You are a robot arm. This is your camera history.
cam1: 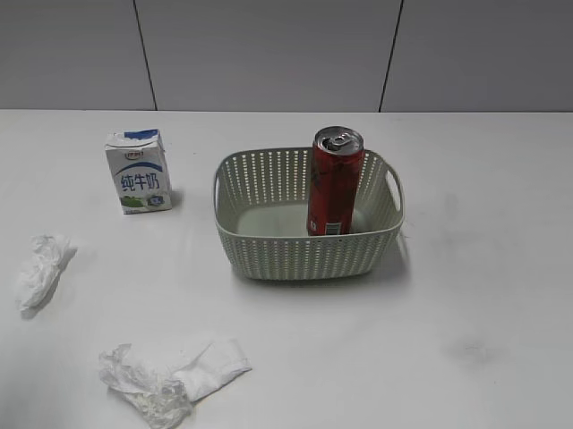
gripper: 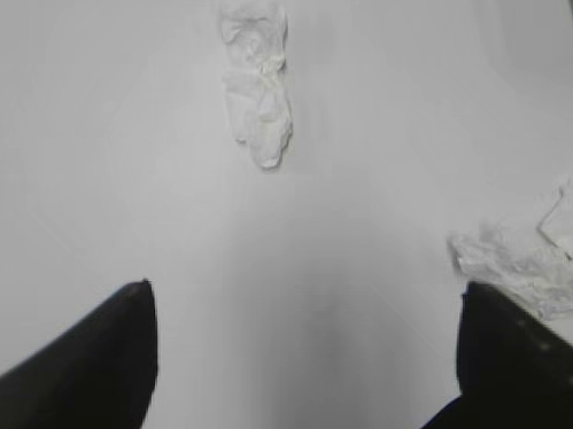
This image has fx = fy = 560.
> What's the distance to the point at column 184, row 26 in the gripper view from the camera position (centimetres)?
34.9
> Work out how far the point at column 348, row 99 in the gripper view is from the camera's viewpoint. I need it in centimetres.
35.3
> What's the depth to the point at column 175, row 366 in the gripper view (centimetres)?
34.5
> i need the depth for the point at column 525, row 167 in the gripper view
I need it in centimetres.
35.6
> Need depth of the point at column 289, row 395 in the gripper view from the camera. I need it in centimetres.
34.7
